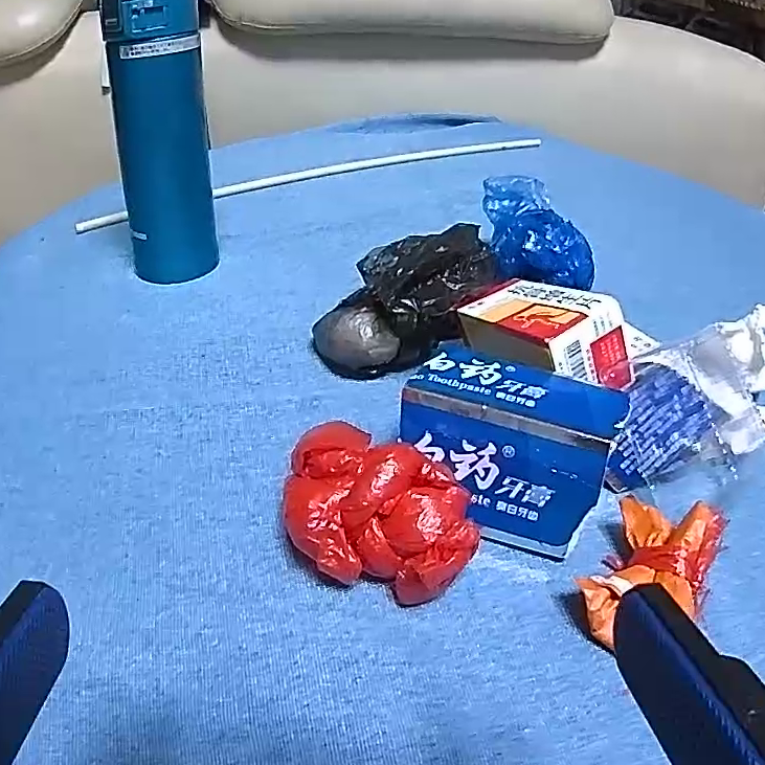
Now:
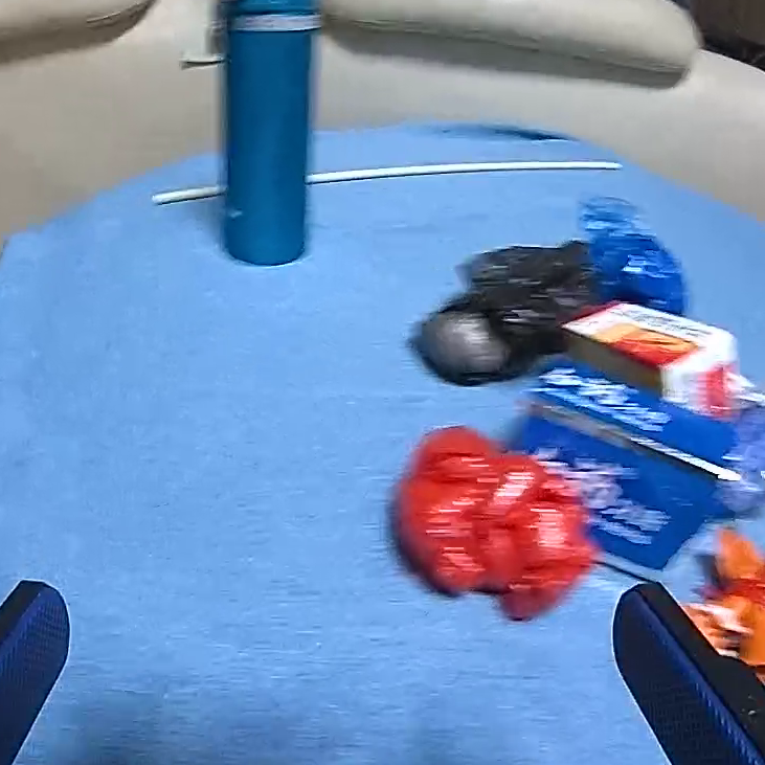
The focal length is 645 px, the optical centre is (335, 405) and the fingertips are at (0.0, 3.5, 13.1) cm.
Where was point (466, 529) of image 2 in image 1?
[340, 521]
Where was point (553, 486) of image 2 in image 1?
[430, 471]
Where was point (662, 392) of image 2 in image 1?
[552, 366]
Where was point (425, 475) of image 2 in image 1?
[302, 473]
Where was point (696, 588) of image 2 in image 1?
[606, 560]
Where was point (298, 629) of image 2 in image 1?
[196, 630]
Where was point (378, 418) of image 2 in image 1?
[275, 420]
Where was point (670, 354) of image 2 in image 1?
[557, 327]
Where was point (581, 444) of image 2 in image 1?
[461, 426]
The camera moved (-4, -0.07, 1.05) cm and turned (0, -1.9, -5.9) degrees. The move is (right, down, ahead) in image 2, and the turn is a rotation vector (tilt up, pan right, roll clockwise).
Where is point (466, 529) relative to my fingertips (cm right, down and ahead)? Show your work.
In image 1: (340, 521)
Lens distortion: small
With the camera's turn undone = (340, 521) rotated by (0, 1.9, 5.9) degrees = (349, 522)
Shift in x = 349 - 466 = -117 px
Pixels from centre = 349 - 335 = 14 px
Depth = (focal length * move right - pixels from centre * move ahead) / shift = (645 * (-4) - 14 * 1.05) / (-117) = (-2580 - 14.7) / (-117) = -2594.7 / (-117) = 22.2 cm
Right of the camera: about 4.6 cm
Down from the camera: about 4.4 cm
Offset = (right, down, depth) - fingertips = (4.6, 4.4, 22.2) - (0.0, 3.5, 13.1) = (4.6, 0.9, 9.1) cm
Would the fingertips close on that exact spot? no
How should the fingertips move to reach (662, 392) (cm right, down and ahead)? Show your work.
In image 1: (552, 366)
Lens distortion: too large to triangulate
Estimated depth: about 25.5 cm
Right of the camera: about 14.3 cm
Down from the camera: about -0.5 cm
Offset = (right, down, depth) - fingertips = (14.3, -0.5, 25.5) - (0.0, 3.5, 13.1) = (14.3, -4.0, 12.4) cm
Would the fingertips close on that exact spot? no
